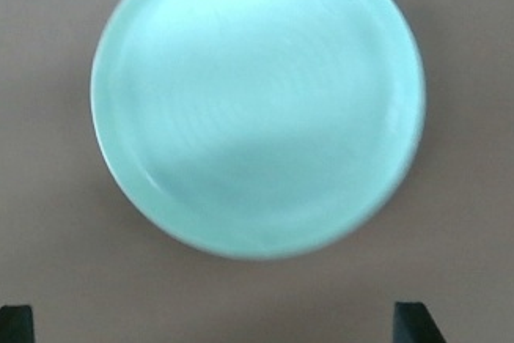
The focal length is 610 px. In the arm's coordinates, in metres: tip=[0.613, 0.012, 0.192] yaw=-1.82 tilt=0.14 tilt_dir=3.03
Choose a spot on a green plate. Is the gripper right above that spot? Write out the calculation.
Green plate: at (258, 84)
Where the gripper would land: (227, 120)
Error right in the picture ≈ 0.018 m
Error up in the picture ≈ 0.021 m
Picture right, in the arm's axes = (cos(yaw), sin(yaw)) = (cos(-1.82), sin(-1.82)) = (-0.247, -0.969)
Picture up, in the arm's axes = (-sin(yaw), cos(yaw)) = (0.969, -0.247)
Move = error right × picture right + error up × picture up = 0.018 × (-0.247, -0.969) + 0.021 × (0.969, -0.247) = (0.016, -0.023) m
Target = tip + move = (0.613, 0.012) + (0.016, -0.023) = (0.629, -0.011) m
Length of the move = √(0.016² + (-0.023)²) = 0.028 m
Lined up (within 0.02 m)? 0.028 ≥ 0.02, so no
